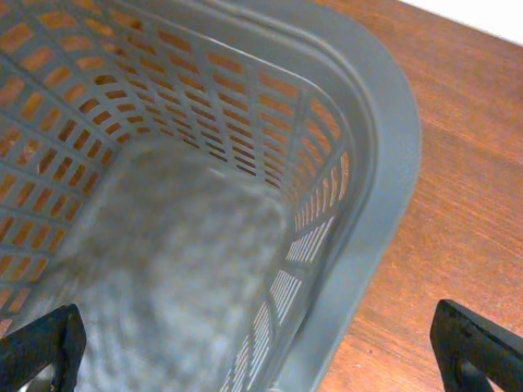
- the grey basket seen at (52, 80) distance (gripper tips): 30.2 cm.
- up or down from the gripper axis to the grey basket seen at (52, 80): Up.
